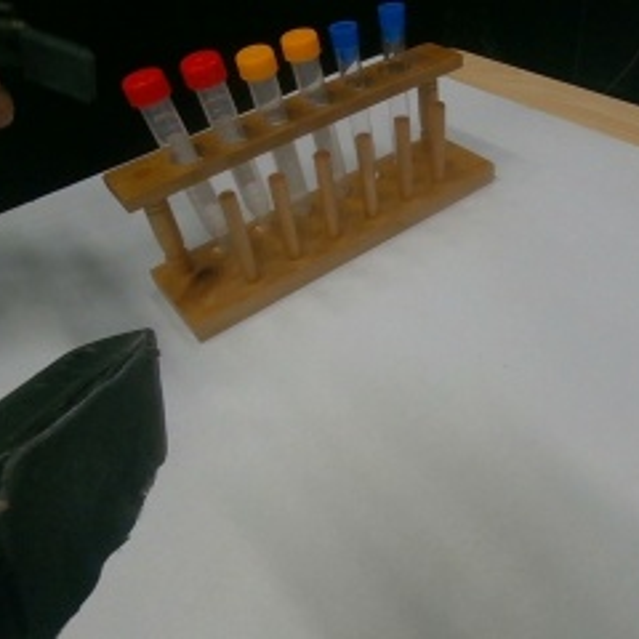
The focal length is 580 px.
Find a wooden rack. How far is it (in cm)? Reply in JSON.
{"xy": [222, 278], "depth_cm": 35.1}
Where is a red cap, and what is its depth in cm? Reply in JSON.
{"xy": [203, 65], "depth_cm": 29.1}
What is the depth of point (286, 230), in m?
0.345
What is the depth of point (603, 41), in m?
1.417
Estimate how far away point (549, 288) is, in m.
0.341
